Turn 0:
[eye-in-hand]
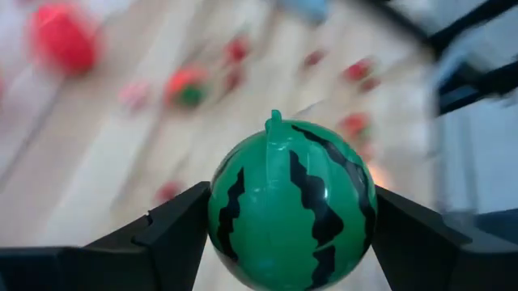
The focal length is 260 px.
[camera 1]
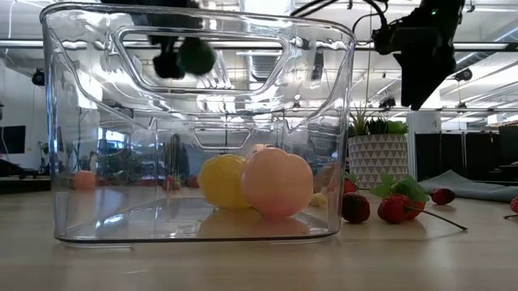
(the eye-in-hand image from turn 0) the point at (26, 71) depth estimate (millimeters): 269
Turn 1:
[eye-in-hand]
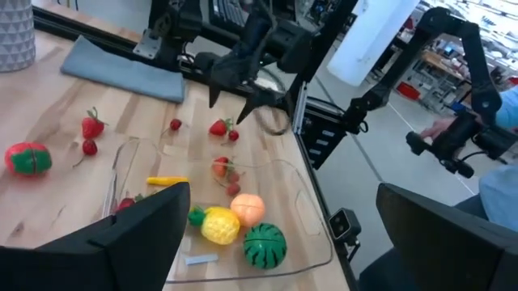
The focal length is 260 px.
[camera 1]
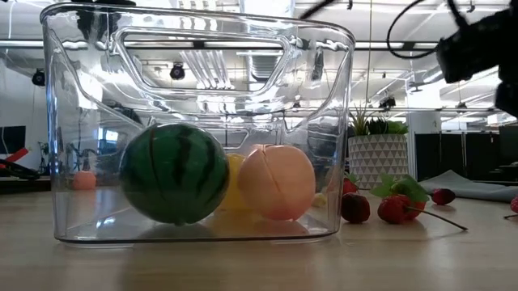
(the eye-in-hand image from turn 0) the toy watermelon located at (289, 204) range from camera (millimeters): 76
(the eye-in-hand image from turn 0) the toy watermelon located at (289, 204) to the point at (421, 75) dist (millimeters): 678
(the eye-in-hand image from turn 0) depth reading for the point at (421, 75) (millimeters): 612
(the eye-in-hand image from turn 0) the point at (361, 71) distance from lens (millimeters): 476
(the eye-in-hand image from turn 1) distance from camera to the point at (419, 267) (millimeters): 83
